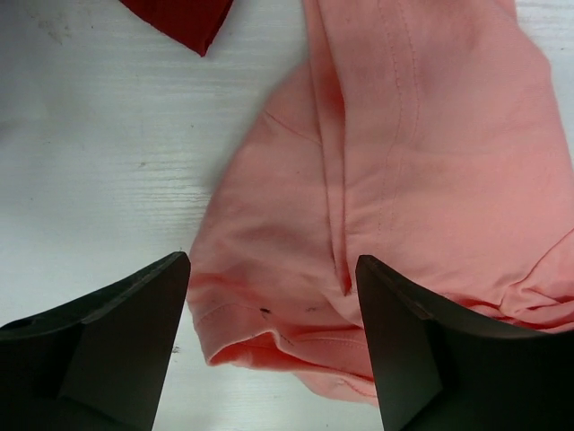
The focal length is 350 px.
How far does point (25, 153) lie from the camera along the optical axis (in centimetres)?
16.1

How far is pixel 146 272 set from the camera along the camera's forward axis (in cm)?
11.9

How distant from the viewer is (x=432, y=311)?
84 millimetres

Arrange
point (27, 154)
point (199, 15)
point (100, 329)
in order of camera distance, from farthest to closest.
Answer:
point (27, 154)
point (199, 15)
point (100, 329)

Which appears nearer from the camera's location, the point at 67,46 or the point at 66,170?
the point at 67,46

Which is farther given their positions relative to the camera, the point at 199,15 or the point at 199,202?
the point at 199,202

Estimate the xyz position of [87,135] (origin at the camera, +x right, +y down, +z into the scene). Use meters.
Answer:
(-0.089, -0.039, 0.158)

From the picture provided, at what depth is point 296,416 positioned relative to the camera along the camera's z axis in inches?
10.86

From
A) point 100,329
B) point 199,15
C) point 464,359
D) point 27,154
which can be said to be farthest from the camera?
point 27,154

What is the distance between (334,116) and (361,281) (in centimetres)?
6.9

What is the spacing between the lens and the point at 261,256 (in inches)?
7.18

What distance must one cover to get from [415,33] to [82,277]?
20.6 cm

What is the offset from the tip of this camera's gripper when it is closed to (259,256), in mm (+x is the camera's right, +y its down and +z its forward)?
(-7, 1, 33)

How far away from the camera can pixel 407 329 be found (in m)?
0.088

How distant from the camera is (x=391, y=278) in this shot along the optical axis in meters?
0.110

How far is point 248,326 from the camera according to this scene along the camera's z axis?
7.23 inches

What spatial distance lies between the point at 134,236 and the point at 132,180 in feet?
0.109

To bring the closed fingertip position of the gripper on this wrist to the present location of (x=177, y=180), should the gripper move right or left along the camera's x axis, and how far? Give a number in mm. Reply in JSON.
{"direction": "left", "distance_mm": 46}

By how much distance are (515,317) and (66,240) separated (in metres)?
0.253

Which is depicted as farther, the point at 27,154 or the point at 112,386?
the point at 27,154

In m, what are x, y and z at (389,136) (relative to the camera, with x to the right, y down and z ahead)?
(0.044, -0.035, 0.145)

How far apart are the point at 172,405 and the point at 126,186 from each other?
183mm

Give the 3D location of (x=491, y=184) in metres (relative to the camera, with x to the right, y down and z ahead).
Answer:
(0.094, -0.016, 0.157)

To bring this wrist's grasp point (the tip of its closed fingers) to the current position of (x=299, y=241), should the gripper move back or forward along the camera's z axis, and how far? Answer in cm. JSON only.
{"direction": "forward", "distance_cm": 3.0}

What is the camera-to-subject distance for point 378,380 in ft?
0.376

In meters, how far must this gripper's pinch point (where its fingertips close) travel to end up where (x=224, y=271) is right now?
0.047

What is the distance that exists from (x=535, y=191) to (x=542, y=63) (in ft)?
0.182
